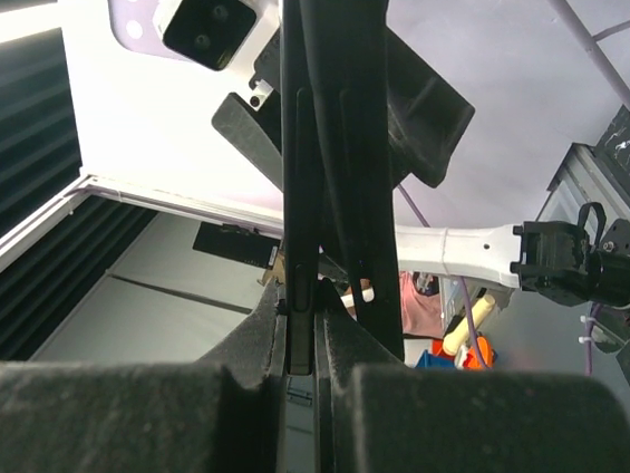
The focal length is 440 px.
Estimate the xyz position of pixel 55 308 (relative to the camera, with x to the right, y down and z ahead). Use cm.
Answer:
(-189.8, 52.5, 314.6)

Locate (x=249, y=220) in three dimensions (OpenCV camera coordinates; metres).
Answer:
(-0.136, -0.033, 0.899)

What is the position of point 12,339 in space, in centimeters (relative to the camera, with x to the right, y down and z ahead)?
(-198.8, 67.9, 282.5)

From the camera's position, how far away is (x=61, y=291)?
3170mm

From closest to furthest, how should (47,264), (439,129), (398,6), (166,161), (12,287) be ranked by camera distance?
(439,129) → (398,6) → (166,161) → (12,287) → (47,264)

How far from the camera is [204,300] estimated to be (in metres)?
3.453

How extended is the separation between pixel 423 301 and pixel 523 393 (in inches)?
59.42

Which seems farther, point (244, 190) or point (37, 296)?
point (37, 296)

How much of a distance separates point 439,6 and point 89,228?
3.250 metres

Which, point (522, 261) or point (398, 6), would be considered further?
point (398, 6)

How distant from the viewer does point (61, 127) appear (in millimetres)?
2712

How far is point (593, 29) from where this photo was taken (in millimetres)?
628

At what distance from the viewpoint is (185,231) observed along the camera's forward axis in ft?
12.771

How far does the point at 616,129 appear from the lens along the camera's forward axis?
2.076 ft

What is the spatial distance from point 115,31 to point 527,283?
590mm

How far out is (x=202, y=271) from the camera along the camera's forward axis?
361.8 cm

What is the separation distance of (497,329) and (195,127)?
28.46 inches

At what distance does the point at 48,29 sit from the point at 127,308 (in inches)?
78.42

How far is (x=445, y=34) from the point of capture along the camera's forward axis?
669 mm

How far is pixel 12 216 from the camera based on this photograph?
2.465 meters

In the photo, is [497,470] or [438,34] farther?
[438,34]

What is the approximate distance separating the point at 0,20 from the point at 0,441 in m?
2.687

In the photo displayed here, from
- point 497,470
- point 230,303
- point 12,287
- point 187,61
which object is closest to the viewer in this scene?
point 497,470
